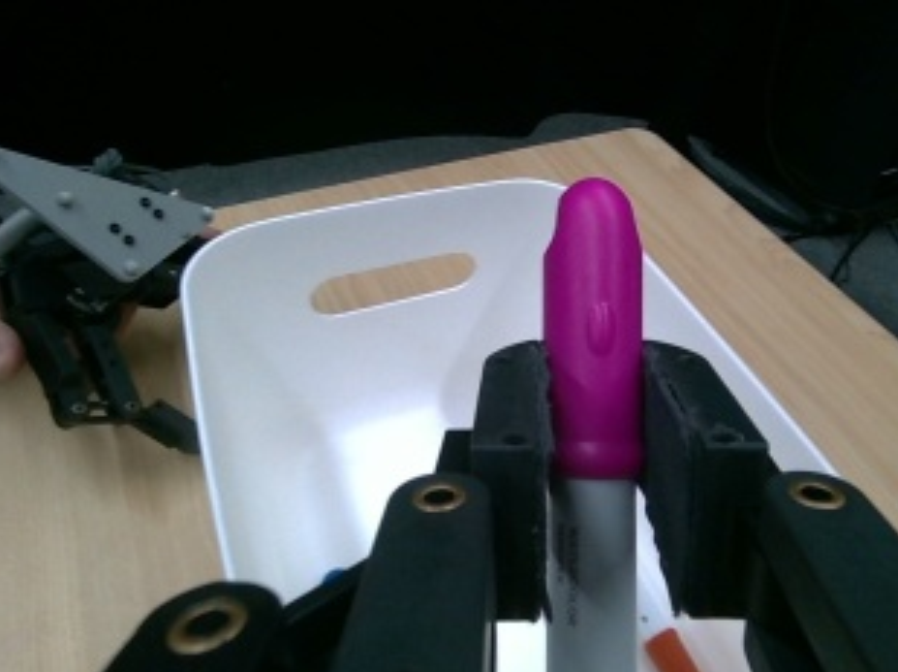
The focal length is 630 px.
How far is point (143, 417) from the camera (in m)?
0.308
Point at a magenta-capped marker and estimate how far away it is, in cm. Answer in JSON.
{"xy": [594, 254], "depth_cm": 10.6}
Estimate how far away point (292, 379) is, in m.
0.313
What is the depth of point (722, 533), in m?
0.075
